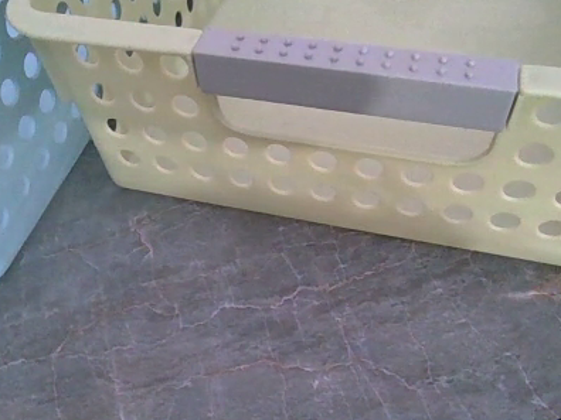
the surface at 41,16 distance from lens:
158 mm.
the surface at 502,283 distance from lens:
190 mm.
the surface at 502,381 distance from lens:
168 mm.
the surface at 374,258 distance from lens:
199 mm.
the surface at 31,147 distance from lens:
198 mm.
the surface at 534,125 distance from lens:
139 mm.
